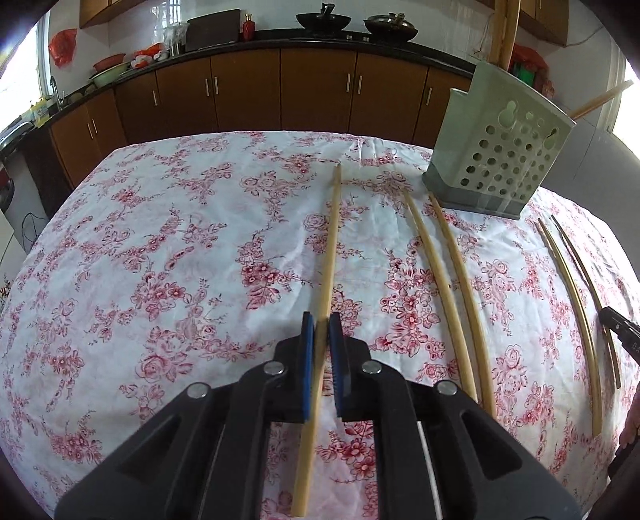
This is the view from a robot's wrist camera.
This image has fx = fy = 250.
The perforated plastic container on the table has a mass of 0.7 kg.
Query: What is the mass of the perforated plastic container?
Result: The container has a mass of 0.7 kg.
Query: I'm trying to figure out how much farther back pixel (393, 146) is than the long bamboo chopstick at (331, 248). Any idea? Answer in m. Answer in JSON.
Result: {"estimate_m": 0.119}
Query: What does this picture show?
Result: A gripper reaches over a table covered with a floral cloth, where wooden sticks and a perforated container lie, with a kitchen counter and cabinets in the background.
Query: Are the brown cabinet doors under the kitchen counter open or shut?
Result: The brown cabinet doors are shut.
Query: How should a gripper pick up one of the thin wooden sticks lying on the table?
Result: Pinch it gently near its middle.
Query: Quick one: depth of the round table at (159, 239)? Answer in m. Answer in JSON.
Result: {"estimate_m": 0.159}
